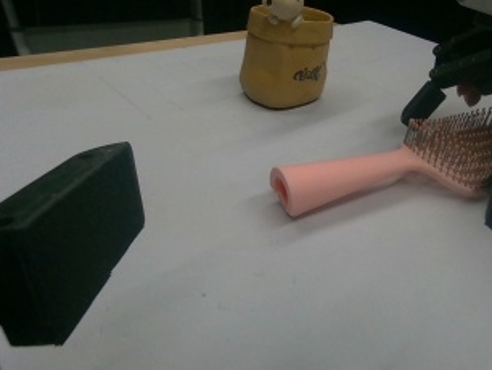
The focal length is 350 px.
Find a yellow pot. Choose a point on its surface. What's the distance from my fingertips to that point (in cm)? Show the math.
Where the fingertips would meet: pixel (313, 162), depth ≈ 10.8 cm
Yellow pot: pixel (283, 69), depth ≈ 30.2 cm
Forward = object depth - fingertip depth = 30.2 - 10.8 = 19.4 cm
Right of the fingertips ≈ -1.7 cm
Down from the fingertips ≈ -8.9 cm
Total distance = √(forward² + right² + down²) = √(19.4² + (-1.7)² + (-8.9)²) = 21.4 cm
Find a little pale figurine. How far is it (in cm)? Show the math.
Position in the image: (283, 2)
Edges: (267, 6), (303, 6)
Apparent size = 303 - 267 = 36 px
Physical size ≈ 2.8 cm
Depth = focal length × physical size / apparent size = 350 × 2.8 / 36 = 27.2 cm
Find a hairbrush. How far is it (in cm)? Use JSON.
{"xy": [452, 148], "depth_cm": 24.5}
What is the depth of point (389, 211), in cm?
22.6
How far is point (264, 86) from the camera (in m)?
0.31
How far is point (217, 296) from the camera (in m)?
0.16
